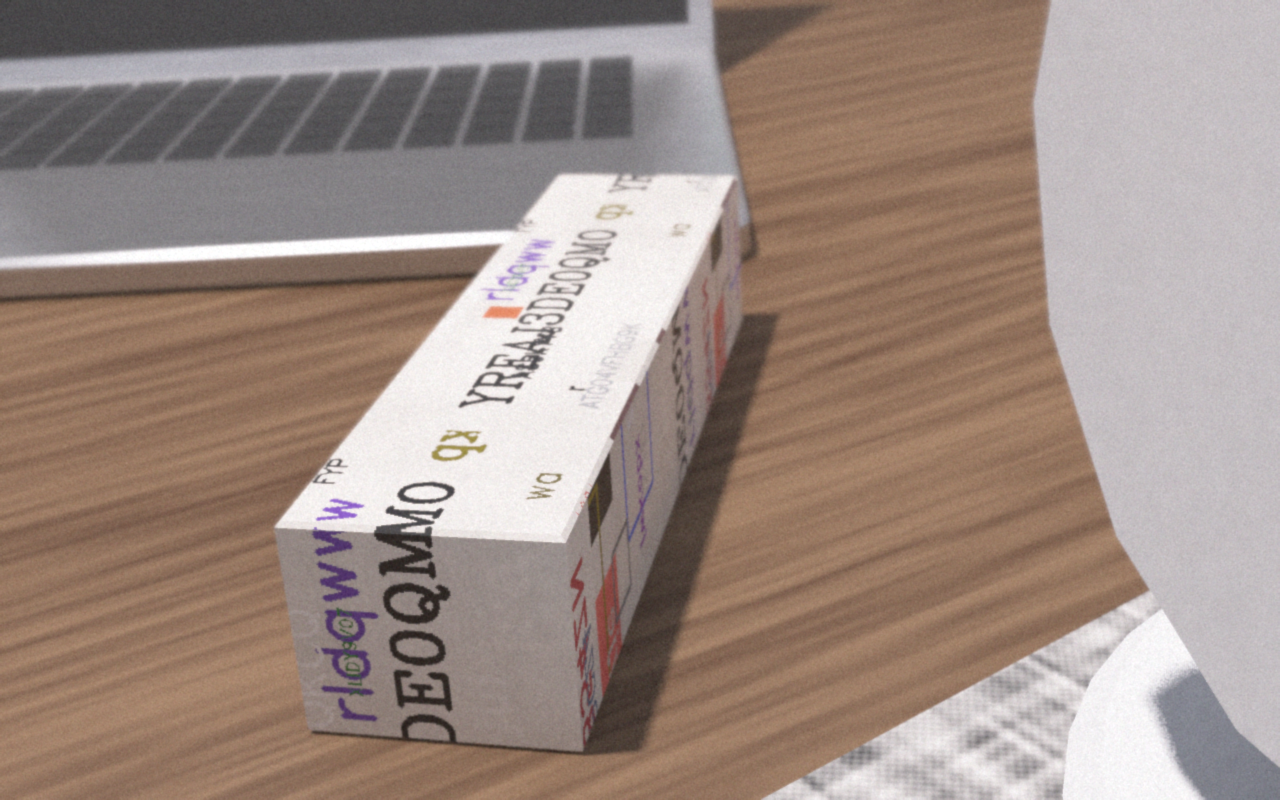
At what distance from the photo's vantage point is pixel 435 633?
0.773ft

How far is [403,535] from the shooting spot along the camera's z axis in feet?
0.753

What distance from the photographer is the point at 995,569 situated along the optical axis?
0.282 meters

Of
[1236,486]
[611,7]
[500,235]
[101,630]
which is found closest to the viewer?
[1236,486]

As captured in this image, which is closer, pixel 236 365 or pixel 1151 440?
pixel 1151 440

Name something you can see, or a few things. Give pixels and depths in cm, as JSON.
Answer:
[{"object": "box", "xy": [518, 474], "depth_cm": 24.3}]

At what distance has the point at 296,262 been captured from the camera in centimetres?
42.9

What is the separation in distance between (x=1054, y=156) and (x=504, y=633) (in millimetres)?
111

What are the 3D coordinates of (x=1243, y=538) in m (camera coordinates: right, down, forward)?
(0.054, 0.012, 0.143)

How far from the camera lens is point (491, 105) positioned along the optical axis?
550 millimetres

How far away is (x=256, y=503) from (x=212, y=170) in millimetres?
208

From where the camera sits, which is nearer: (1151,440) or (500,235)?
(1151,440)

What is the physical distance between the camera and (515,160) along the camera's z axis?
49.0 centimetres

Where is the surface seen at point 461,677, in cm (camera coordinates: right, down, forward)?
(-2.6, 4.1, 23.8)

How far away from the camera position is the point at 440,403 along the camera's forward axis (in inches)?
10.55

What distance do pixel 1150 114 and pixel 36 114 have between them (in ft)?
1.664

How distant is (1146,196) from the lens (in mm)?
148

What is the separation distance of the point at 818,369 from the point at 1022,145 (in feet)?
0.622
